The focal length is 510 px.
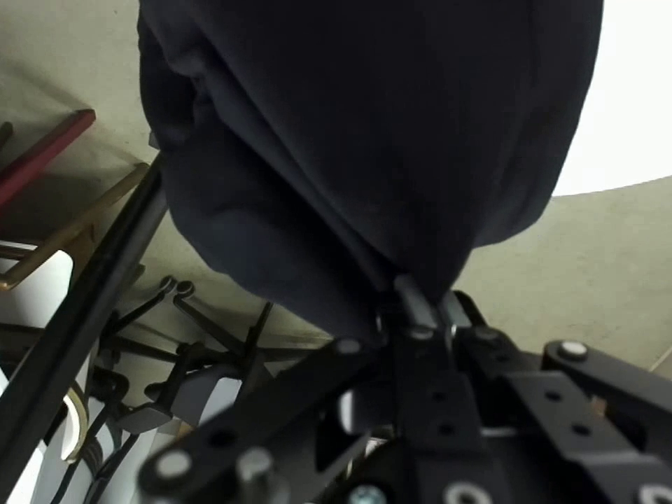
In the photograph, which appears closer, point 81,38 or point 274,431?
point 274,431

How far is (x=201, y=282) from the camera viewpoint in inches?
82.68

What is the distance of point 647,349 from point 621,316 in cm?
29.2

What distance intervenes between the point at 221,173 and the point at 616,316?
2.357 meters

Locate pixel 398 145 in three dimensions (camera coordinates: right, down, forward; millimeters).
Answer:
(20, -33, 161)

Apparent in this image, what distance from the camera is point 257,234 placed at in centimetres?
17.8

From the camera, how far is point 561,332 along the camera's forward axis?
2.276 metres

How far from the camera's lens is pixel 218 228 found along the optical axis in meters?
0.185

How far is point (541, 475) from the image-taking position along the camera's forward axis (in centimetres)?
8.7

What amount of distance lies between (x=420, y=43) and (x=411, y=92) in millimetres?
15

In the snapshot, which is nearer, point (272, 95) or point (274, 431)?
point (274, 431)

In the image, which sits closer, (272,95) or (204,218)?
(272,95)

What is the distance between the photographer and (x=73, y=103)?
1.566 meters

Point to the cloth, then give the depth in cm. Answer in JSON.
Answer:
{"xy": [381, 126], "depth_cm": 16.1}

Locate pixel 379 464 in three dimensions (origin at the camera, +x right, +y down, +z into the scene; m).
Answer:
(0.008, 0.037, 0.090)

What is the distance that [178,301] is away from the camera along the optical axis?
6.695ft

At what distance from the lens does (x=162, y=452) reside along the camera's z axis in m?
0.087

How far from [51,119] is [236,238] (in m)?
1.728
